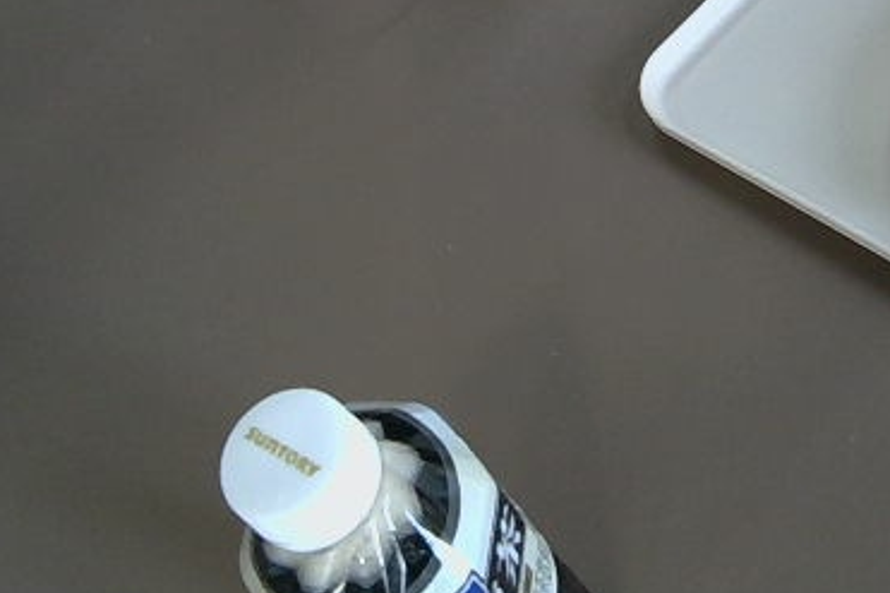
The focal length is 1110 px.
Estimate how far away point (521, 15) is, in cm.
59.0
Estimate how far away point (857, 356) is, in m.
0.429
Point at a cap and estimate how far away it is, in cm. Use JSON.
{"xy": [301, 457], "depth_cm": 22.6}
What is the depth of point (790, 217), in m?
0.474
